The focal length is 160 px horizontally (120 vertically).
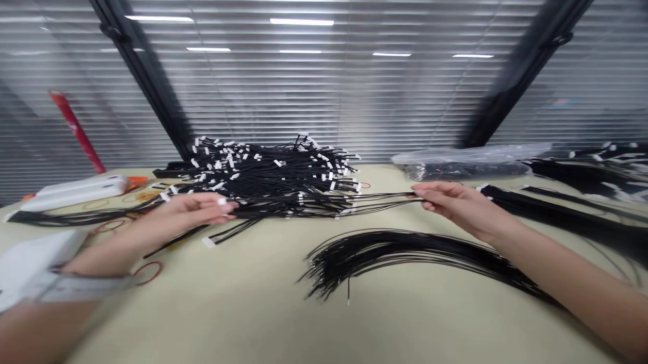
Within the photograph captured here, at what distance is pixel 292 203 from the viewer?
0.36 meters

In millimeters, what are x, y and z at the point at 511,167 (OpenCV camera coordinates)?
(525, -54, 504)

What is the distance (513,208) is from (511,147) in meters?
0.23

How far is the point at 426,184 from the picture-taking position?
27.9 centimetres

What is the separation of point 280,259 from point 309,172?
0.892 ft

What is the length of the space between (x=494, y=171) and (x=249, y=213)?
65.8 centimetres

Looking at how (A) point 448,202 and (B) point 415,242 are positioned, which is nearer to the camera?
(A) point 448,202

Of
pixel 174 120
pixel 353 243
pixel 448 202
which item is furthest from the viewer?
pixel 174 120

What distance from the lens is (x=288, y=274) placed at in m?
0.22

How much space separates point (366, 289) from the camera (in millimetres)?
210

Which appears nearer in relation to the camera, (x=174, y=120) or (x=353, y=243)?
(x=353, y=243)

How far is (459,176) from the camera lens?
490 mm

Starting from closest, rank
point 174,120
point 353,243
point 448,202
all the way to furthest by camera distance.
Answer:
point 448,202
point 353,243
point 174,120

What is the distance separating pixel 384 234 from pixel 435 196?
0.12 metres

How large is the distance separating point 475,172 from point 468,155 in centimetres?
6.8

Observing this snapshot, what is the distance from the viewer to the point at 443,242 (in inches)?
11.42

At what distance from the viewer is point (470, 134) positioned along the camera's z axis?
2.040ft

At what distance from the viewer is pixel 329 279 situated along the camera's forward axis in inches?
8.55

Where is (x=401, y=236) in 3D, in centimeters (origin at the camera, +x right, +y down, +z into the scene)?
(13.4, 12.6, 29.8)

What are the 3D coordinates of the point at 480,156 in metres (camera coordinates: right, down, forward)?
(0.437, -0.095, 0.494)

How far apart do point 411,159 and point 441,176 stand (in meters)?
0.10

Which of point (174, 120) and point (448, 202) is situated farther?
point (174, 120)

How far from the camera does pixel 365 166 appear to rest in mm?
585
